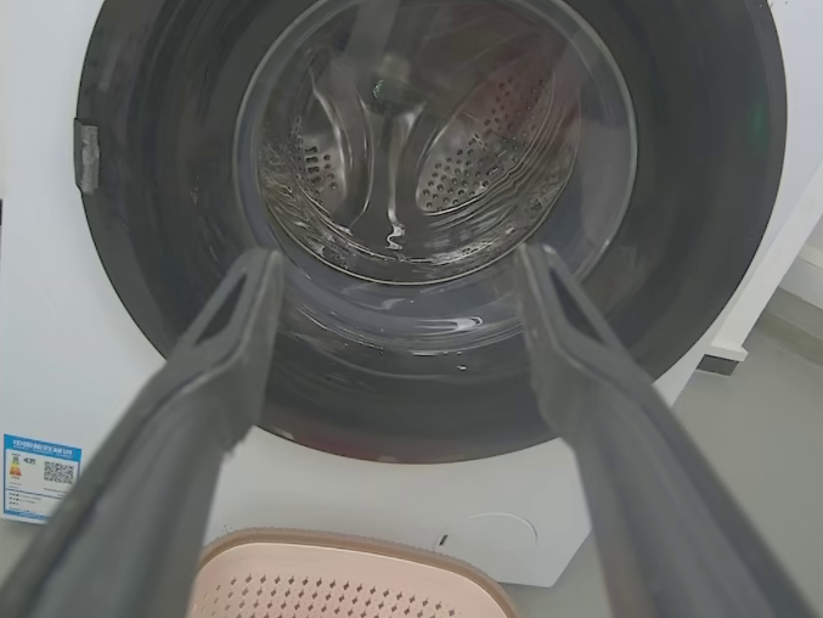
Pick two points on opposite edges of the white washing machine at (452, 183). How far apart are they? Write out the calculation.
True span ≈ 61.5 cm
Edge pixels: (10, 166), (798, 198)
Span in the image = sqrt((798 - 10)^2 + (198 - 166)^2) = 789 px
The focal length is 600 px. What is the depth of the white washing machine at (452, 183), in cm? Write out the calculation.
Depth = focal length * true span / span in the image = 600 * 61.5 / 789 = 46.8 cm
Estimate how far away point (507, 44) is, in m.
0.451
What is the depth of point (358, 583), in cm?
55.8
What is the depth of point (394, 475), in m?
0.593
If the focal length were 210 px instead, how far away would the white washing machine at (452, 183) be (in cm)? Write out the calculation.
Depth = focal length * true span / span in the image = 210 * 61.5 / 789 = 16.4 cm
